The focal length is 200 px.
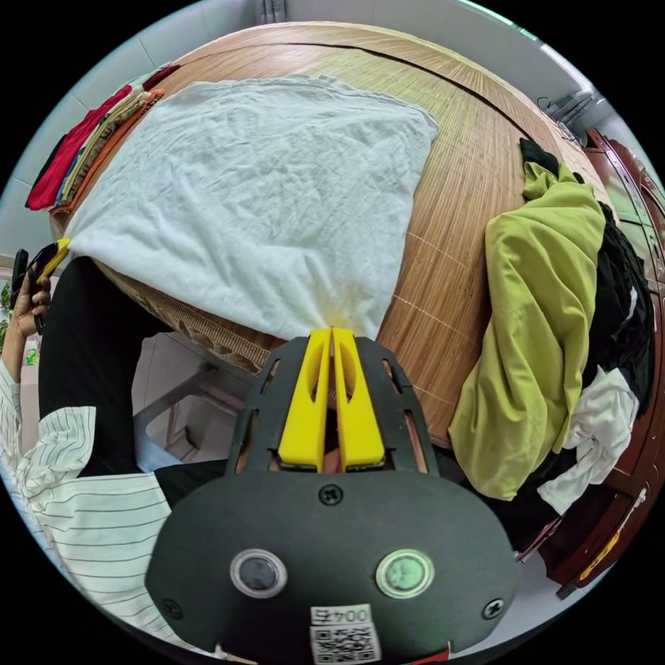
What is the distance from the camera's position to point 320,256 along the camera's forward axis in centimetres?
16.5

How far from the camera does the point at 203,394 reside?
1.740 ft

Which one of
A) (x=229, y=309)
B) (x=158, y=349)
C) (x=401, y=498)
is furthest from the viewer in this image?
(x=158, y=349)

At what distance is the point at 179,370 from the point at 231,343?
0.728 meters

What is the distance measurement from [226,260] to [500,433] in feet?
0.982

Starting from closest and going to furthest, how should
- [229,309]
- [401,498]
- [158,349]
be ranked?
[401,498]
[229,309]
[158,349]

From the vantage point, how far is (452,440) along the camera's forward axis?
0.173m

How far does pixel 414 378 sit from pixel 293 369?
0.135 m

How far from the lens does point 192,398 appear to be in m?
0.661

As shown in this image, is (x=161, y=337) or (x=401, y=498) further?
(x=161, y=337)

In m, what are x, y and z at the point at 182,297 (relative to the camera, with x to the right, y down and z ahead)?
(-0.142, -0.034, 0.161)

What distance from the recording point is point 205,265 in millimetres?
164

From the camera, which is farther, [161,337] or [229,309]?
[161,337]

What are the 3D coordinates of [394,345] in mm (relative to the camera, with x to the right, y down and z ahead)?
(57, 12, 181)

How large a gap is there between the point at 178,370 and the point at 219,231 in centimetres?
75.8

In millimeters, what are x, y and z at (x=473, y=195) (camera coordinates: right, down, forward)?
(181, -180, 189)

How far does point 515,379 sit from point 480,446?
0.078 metres

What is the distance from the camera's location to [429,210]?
0.185m

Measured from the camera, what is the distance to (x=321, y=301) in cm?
16.6

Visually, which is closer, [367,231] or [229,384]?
[367,231]

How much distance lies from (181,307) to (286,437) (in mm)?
191

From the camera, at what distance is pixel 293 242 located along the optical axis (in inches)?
6.50

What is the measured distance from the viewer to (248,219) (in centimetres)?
16.4
